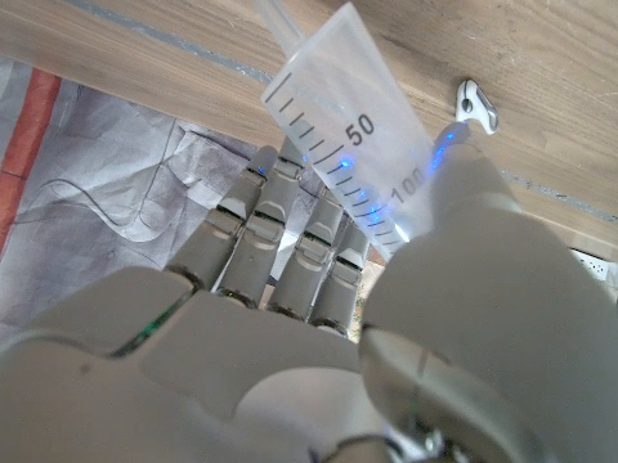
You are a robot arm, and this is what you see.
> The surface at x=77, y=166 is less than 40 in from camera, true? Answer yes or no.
Yes
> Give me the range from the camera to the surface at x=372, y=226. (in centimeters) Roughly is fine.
Around 12 cm
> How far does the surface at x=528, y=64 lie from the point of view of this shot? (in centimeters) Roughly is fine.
Around 22 cm
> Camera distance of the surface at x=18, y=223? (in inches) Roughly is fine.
Around 19 in
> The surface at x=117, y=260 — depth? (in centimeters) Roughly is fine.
Around 50 cm
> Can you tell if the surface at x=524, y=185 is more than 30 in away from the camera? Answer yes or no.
No
